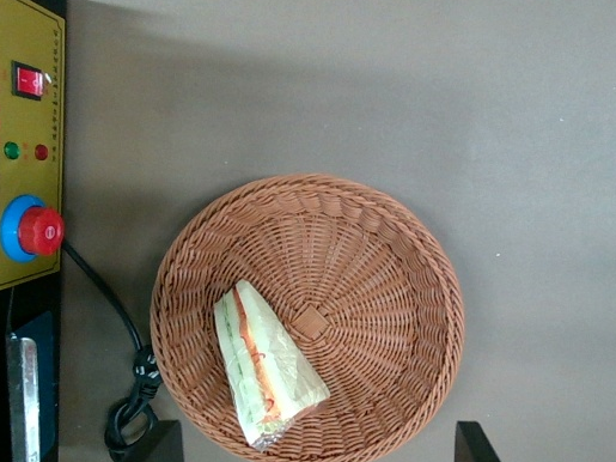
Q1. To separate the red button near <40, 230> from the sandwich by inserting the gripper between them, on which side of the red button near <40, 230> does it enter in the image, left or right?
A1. Right.

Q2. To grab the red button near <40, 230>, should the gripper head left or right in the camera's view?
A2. Left.

